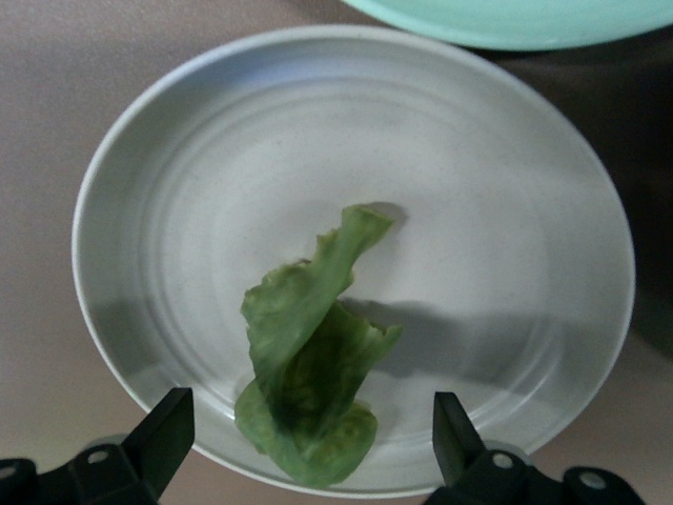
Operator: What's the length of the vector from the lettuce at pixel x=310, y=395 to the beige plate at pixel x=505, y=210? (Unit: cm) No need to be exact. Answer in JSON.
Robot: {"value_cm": 9}
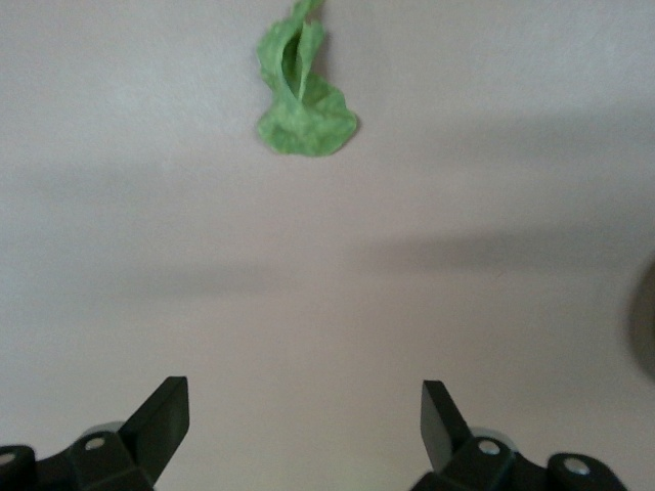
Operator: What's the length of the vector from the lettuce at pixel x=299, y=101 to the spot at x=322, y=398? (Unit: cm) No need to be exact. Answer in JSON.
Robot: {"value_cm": 30}
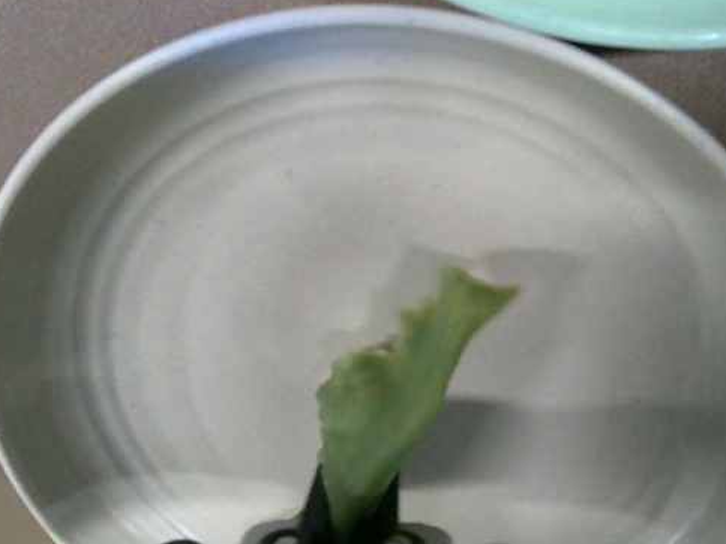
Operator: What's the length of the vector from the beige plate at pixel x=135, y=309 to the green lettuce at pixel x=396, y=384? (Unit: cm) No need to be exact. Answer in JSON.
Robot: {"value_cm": 7}
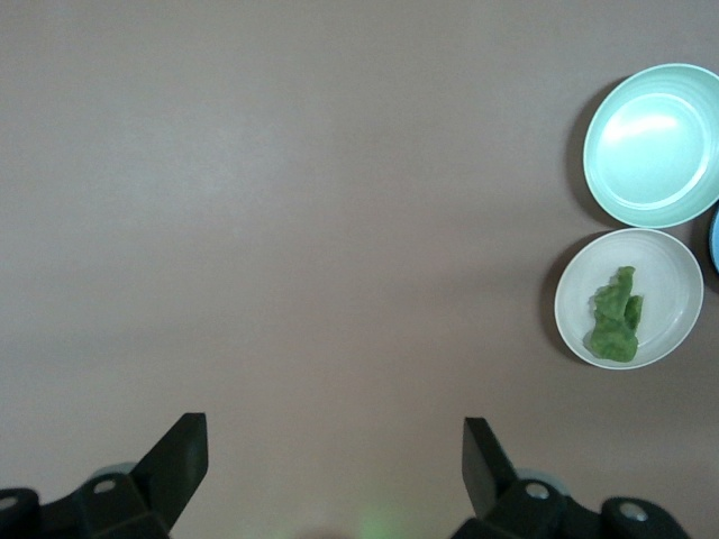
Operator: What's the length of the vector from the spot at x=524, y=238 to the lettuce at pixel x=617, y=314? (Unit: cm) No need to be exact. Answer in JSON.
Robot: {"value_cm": 16}
